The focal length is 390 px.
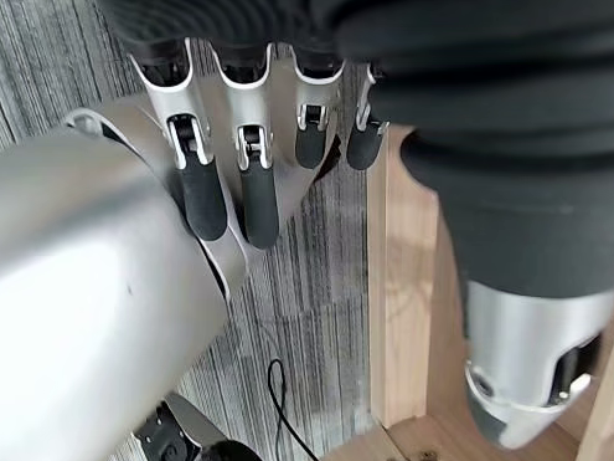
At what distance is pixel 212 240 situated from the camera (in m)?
0.128

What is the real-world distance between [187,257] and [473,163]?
0.314 feet

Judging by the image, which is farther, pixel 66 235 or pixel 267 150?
pixel 267 150

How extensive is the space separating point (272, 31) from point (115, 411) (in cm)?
10.7

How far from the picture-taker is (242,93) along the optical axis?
10.4 centimetres

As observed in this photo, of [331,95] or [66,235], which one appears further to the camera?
[331,95]

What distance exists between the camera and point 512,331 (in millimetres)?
62

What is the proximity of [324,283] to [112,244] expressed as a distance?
66.3 cm

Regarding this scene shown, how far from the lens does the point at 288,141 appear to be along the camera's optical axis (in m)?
0.183

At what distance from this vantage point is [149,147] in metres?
0.124

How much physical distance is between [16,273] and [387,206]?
628mm

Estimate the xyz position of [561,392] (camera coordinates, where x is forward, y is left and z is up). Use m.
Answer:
(0.067, -0.043, -0.027)

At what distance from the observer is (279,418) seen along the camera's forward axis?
822 millimetres

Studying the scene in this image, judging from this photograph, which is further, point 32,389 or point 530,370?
point 32,389

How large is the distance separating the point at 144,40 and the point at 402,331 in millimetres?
784

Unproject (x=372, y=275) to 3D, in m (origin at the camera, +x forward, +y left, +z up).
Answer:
(0.771, -0.129, -0.089)

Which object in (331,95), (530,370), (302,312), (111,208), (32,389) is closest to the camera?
(530,370)

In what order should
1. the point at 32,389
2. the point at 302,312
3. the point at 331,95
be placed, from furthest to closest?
1. the point at 302,312
2. the point at 331,95
3. the point at 32,389

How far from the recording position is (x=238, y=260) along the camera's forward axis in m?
0.147

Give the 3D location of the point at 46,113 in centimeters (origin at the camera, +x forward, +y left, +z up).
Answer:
(48.3, 32.9, 14.7)

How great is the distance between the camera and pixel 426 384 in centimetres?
86.9

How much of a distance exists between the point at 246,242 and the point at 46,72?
47.8 cm

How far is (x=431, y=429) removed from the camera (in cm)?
85.0
